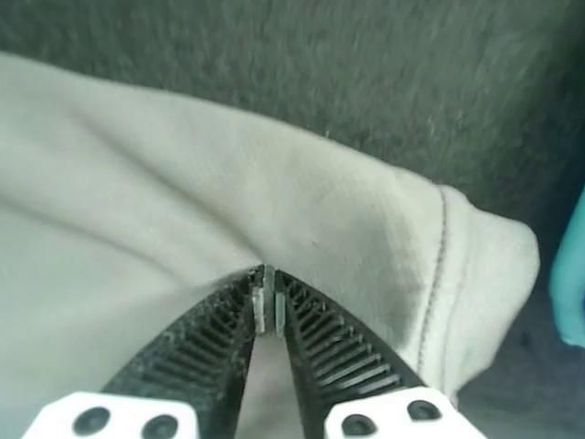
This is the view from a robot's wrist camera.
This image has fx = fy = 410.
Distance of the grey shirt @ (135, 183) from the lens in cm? Depth: 12.8 cm.
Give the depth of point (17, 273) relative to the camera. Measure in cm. Point (17, 273) sits about 13.0 cm away.
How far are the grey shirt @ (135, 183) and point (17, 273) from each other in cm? I get 4.6 cm.
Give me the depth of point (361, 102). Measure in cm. Somewhere near 12.4 cm.
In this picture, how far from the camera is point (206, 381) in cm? 8.8 cm or so.
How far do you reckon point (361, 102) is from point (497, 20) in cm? About 4.6 cm.
